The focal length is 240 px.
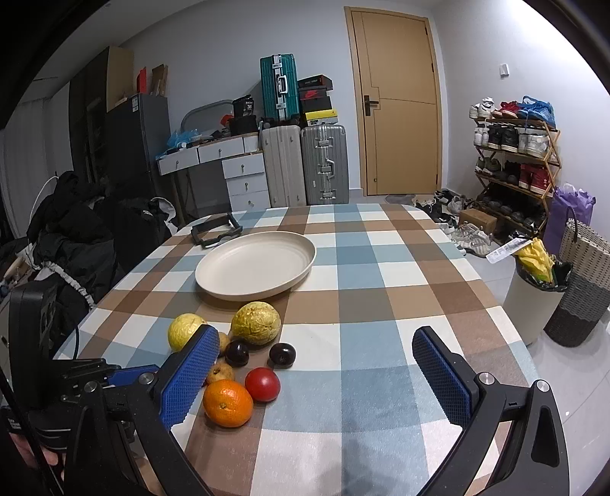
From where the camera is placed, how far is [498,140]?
3.169 feet

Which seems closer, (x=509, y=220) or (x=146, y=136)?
(x=509, y=220)

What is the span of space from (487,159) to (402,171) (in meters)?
1.05

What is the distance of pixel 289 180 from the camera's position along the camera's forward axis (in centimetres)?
175.1

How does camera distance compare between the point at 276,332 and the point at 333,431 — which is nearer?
the point at 333,431

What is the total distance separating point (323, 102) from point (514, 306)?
1859 millimetres

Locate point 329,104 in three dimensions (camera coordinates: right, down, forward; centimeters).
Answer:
(10.9, -128.8, 156.8)

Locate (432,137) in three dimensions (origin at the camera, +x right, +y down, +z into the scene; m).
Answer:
(1.238, -1.341, 1.991)

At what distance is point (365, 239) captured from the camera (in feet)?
1.44

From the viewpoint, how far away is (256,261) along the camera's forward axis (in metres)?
0.39

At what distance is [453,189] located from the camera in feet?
6.93

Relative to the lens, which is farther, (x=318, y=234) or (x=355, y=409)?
(x=318, y=234)

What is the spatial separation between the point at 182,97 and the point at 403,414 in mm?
2757

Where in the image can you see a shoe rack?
[515,160]

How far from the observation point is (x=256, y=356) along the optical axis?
0.23 metres

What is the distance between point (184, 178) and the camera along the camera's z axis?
1.94m

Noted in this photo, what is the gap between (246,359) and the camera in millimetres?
212

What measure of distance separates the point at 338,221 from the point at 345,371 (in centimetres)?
38.3
